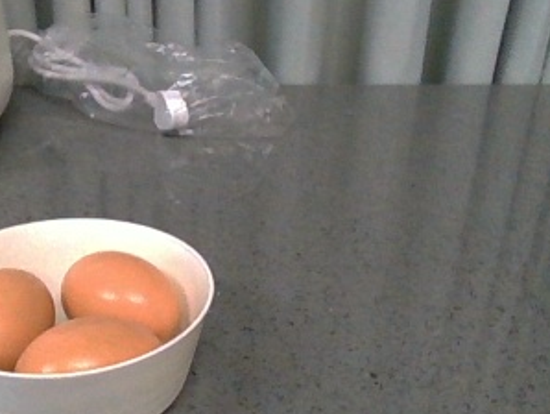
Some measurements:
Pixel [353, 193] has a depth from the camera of 50 centimeters.
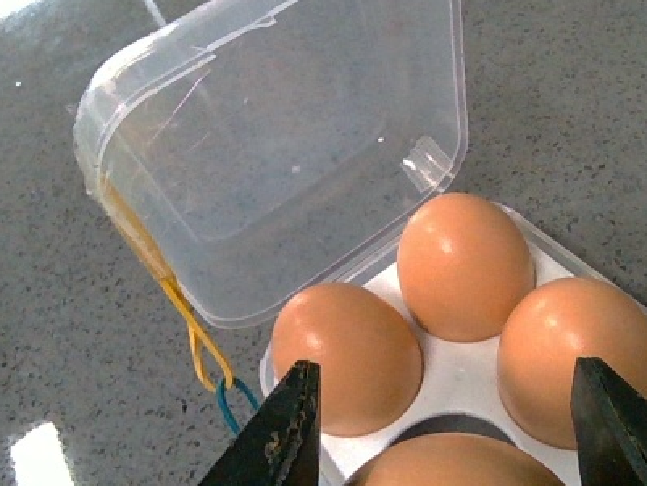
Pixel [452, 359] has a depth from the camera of 18 centimeters.
